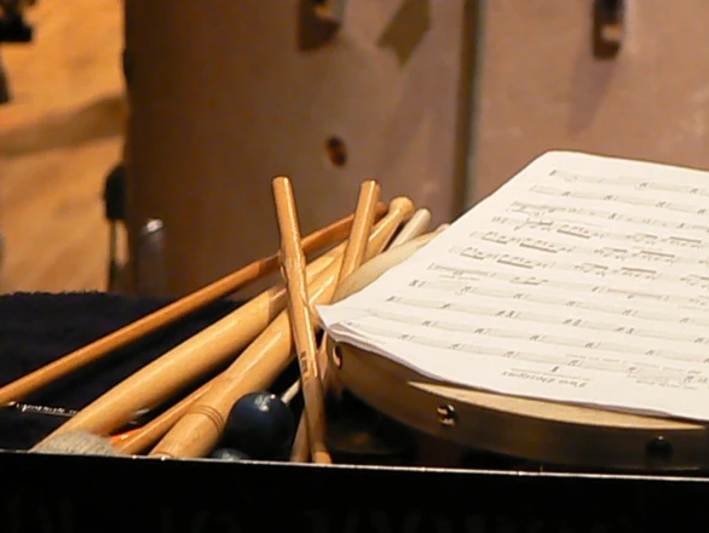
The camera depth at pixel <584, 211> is 102 cm.
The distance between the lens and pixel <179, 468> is 85 cm.
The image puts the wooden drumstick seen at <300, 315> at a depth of 101 cm.
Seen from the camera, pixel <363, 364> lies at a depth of 91 cm.
